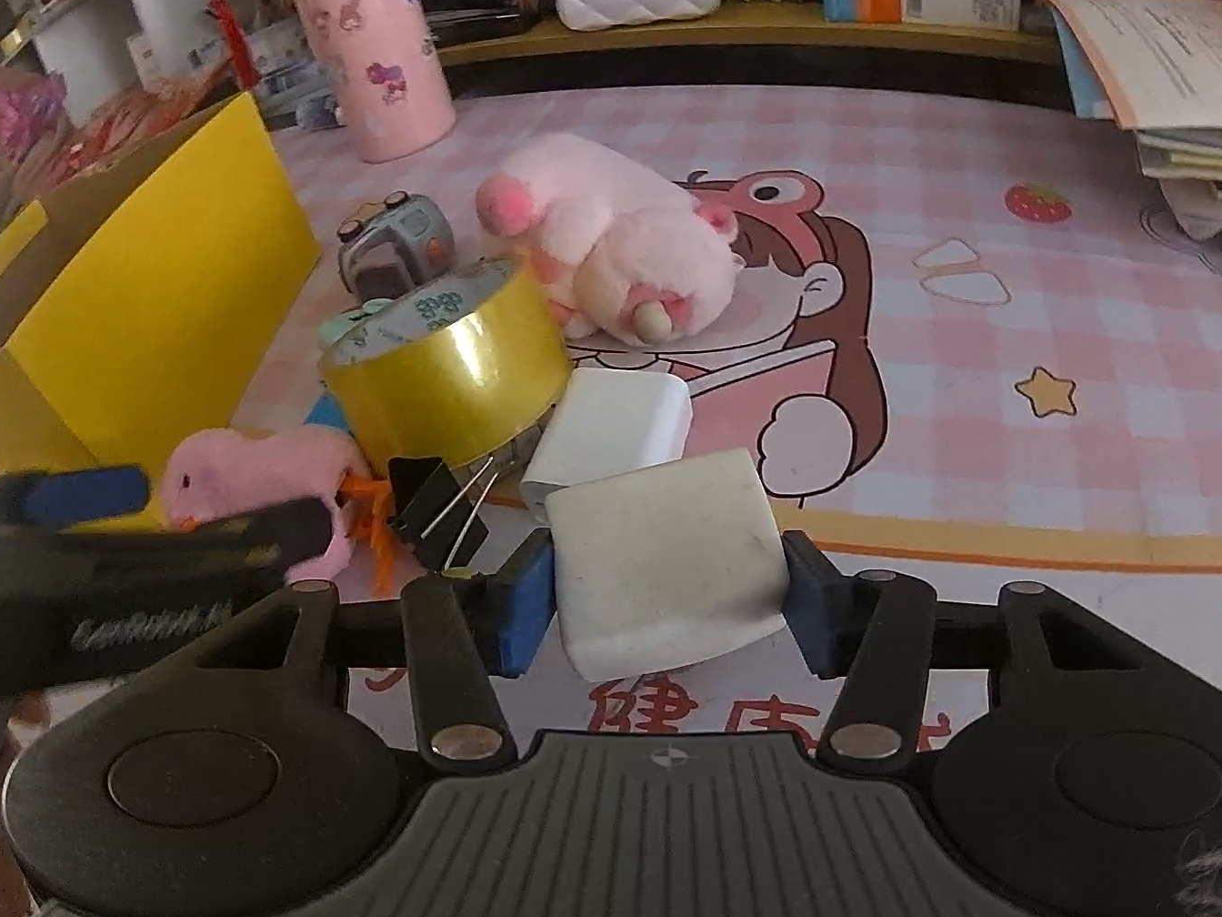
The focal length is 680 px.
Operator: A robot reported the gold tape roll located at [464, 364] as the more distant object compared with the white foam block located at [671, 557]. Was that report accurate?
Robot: yes
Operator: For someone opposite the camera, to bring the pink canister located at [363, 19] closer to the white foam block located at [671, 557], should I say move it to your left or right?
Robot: left
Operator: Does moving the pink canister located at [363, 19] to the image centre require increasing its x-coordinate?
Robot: yes
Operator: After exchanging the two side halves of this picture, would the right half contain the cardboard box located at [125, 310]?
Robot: yes
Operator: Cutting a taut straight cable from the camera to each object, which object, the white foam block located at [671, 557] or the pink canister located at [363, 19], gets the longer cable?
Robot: the pink canister
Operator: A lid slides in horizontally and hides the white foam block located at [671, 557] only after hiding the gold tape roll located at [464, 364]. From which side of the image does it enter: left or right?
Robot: left
